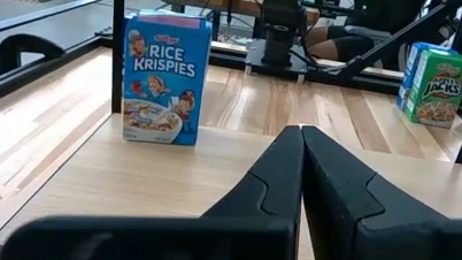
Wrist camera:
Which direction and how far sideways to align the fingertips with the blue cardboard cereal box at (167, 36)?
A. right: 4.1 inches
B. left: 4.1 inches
B.
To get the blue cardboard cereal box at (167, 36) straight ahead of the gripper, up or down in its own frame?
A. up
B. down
B.
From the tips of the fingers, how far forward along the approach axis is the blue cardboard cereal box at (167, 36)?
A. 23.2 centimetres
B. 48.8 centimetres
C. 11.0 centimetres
A.
